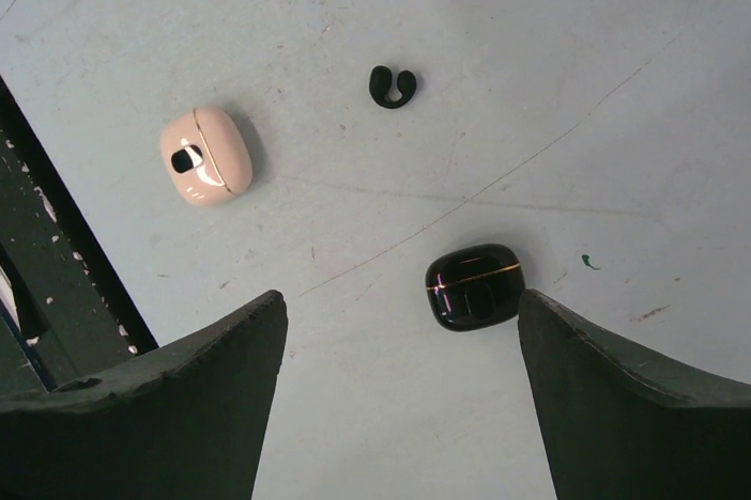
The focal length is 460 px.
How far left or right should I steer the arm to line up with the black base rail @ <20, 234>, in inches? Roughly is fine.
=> 9 inches to the left
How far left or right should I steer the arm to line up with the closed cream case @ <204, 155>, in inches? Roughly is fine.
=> 4 inches to the left
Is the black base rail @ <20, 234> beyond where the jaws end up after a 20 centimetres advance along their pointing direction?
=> No
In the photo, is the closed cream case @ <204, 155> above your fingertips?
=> Yes
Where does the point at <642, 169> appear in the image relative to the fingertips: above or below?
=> Above
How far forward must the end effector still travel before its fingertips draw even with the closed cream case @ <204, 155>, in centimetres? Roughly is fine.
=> 12 centimetres
